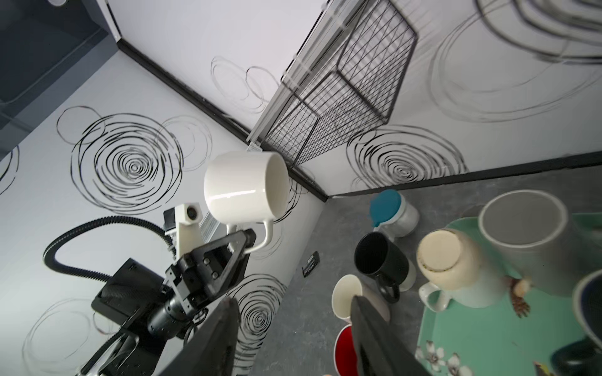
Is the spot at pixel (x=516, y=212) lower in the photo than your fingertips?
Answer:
no
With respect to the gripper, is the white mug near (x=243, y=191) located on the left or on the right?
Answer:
left
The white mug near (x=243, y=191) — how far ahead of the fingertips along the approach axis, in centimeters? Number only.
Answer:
15.8
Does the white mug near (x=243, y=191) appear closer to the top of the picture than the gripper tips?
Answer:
yes
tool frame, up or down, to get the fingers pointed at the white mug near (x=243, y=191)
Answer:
down
